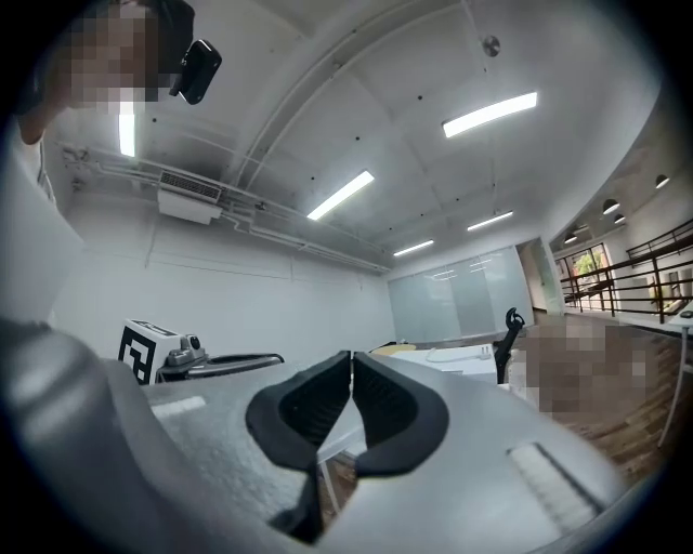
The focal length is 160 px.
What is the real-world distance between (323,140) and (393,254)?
139.80 inches

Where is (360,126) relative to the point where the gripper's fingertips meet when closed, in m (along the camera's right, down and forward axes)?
(0.116, -1.983, 1.598)

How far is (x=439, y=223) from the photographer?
406.4 cm

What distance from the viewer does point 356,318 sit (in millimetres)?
3885

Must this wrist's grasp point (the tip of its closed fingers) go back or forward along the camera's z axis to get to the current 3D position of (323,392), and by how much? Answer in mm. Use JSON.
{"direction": "back", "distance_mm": 34}

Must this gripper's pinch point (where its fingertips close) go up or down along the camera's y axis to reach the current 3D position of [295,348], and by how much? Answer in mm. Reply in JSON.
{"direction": "down", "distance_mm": 1250}

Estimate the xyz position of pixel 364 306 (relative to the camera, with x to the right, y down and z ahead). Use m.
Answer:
(0.331, 0.851, 4.202)

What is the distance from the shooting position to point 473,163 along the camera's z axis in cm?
222.6

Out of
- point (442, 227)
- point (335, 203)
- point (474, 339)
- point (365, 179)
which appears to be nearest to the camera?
point (365, 179)

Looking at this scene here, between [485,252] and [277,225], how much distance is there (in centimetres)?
490.7

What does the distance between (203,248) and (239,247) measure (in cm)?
60.4

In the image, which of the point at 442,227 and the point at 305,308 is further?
the point at 442,227

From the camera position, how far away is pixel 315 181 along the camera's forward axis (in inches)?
99.14

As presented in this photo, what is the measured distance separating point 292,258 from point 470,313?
4.44m

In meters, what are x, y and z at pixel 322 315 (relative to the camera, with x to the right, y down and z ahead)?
(-0.600, 0.842, 3.250)

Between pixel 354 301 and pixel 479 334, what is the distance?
329.6 cm

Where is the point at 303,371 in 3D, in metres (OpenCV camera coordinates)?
(-0.023, 0.048, 0.071)

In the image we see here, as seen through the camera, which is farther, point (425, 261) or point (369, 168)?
point (425, 261)

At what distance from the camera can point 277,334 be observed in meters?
2.50

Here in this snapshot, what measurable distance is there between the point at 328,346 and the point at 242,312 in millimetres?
1750

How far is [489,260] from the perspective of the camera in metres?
3.48

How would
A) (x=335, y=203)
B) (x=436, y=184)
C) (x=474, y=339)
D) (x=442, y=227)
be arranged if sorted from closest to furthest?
1. (x=335, y=203)
2. (x=436, y=184)
3. (x=474, y=339)
4. (x=442, y=227)

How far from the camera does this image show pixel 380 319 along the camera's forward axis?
4.49 meters

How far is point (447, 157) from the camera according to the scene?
2180mm

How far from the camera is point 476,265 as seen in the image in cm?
368.6

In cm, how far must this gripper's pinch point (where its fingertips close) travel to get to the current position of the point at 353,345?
378.5

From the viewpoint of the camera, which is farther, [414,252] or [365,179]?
[414,252]
